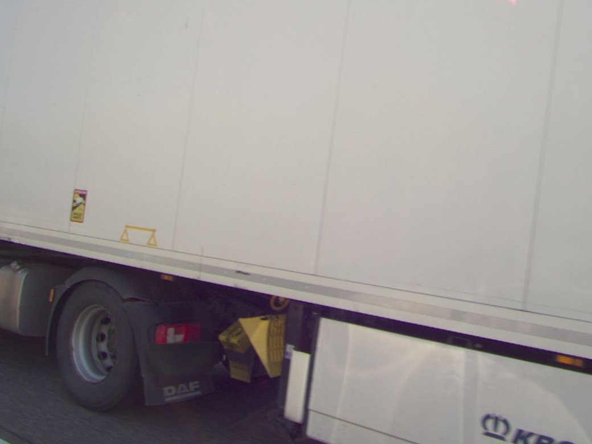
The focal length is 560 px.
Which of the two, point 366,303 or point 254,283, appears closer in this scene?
point 366,303

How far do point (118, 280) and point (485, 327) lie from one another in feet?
12.2

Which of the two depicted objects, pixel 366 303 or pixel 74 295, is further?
pixel 74 295

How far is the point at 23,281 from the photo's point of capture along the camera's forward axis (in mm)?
5141

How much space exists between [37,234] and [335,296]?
2.97 metres

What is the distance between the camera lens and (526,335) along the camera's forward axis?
2.48 m

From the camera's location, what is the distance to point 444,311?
277 cm

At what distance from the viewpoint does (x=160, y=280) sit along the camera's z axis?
4529mm

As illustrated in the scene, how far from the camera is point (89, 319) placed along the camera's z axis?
4567mm

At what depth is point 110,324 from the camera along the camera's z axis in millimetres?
4733

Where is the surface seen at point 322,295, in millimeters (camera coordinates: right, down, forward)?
(156, 408, 3199)

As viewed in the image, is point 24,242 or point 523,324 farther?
point 24,242

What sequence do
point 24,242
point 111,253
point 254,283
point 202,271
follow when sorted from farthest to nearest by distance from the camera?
point 24,242 → point 111,253 → point 202,271 → point 254,283

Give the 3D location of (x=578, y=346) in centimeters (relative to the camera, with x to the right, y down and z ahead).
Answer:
(125, 53, 237)

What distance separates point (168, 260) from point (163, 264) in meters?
0.05

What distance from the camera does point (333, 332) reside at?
3709 millimetres

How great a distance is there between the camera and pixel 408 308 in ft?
9.39

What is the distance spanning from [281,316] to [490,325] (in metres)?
1.42

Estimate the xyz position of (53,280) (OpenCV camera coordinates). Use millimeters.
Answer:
(-2010, 478, 4908)

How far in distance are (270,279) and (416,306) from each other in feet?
3.18

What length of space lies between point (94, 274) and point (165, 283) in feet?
2.76

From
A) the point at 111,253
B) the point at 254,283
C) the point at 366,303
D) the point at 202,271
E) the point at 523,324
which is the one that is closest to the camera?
the point at 523,324

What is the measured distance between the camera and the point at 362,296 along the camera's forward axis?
304cm
